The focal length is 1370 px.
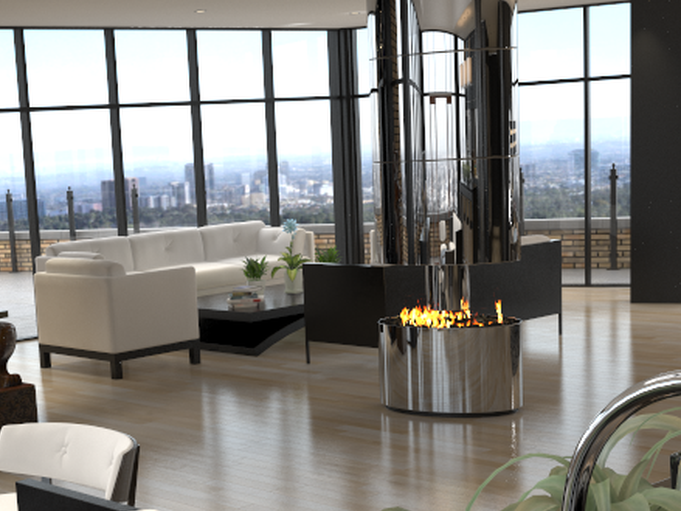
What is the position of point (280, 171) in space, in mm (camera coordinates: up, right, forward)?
(856, -635, 14319)

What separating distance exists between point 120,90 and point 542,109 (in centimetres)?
426

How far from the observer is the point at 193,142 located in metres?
13.5

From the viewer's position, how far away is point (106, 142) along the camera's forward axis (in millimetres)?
12726

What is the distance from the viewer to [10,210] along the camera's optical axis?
39.3 ft

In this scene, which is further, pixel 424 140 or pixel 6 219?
pixel 6 219

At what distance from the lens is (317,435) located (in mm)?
7709

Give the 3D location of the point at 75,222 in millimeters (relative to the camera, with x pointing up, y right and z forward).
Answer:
(305, -2434, 12496)

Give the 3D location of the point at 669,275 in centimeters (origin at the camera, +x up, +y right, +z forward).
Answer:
(-20, 289, 1256)

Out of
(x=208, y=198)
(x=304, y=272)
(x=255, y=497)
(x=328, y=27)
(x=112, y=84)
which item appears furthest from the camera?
(x=328, y=27)

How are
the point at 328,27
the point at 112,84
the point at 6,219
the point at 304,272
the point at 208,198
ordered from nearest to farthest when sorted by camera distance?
1. the point at 304,272
2. the point at 6,219
3. the point at 112,84
4. the point at 208,198
5. the point at 328,27

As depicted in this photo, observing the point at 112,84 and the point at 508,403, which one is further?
the point at 112,84

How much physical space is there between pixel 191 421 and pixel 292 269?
364 centimetres

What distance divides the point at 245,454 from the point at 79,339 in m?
3.14

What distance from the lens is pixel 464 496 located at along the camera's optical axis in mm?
6319

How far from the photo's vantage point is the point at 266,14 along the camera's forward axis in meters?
12.5

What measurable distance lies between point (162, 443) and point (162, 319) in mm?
2534

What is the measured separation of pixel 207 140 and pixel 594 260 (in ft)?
13.3

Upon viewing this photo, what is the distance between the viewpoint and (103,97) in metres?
12.7

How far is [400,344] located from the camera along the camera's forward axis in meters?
8.16

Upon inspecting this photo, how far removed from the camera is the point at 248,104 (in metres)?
14.0

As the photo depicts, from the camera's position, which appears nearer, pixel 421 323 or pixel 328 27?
pixel 421 323

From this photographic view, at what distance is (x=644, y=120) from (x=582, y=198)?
1706 millimetres
